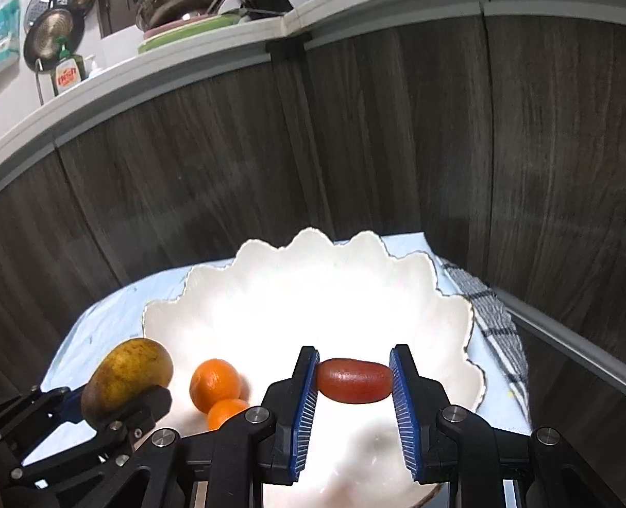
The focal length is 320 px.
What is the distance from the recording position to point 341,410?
21.8 cm

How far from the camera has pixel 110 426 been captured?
4.45 inches

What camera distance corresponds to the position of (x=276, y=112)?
540 mm

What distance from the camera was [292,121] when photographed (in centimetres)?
56.1

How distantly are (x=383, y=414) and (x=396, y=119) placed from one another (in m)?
0.338

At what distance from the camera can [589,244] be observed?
204 mm

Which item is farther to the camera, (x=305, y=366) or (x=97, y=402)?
(x=97, y=402)

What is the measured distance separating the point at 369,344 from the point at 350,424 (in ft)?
0.249

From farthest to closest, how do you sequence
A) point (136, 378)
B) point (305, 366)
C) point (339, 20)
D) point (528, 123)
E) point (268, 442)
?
point (339, 20) > point (528, 123) > point (136, 378) > point (305, 366) > point (268, 442)

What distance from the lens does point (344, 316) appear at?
291 mm

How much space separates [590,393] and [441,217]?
0.302 metres

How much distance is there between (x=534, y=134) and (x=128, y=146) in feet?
1.800

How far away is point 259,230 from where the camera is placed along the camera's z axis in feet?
2.032

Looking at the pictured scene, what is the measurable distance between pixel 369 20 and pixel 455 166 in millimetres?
219

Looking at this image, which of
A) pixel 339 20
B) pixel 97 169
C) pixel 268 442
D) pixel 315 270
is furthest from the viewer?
pixel 97 169

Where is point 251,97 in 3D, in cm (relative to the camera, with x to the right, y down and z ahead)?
(-11.5, -27.6, 50.5)

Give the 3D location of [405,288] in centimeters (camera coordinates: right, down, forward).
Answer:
(7.6, 2.9, 25.2)

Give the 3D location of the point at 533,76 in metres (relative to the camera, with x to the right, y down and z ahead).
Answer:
(0.179, -0.155, 0.189)

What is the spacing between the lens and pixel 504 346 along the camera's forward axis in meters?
0.226

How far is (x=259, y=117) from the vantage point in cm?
53.0

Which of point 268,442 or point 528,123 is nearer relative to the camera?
point 268,442

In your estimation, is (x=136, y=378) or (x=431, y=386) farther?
(x=136, y=378)

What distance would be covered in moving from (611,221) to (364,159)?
1.199 feet
